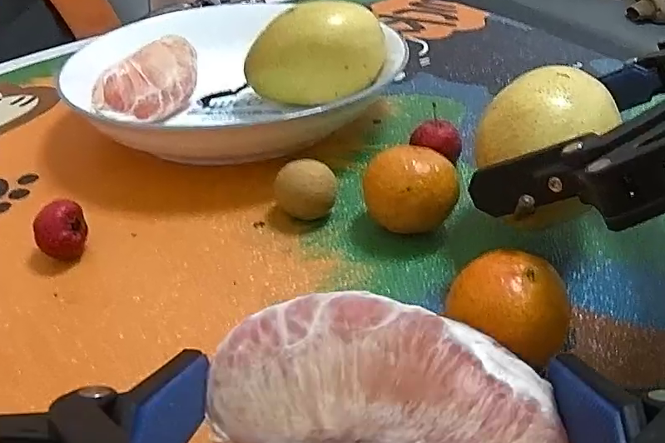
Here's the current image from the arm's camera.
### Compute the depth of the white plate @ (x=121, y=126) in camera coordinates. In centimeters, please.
~26.1 cm

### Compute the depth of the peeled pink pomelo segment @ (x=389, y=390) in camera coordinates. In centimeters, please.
~13.2 cm

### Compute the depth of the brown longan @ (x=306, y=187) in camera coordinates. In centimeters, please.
~25.9 cm

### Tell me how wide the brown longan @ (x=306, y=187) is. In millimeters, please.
~28 mm

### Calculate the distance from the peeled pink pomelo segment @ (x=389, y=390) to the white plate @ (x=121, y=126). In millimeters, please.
~192 mm

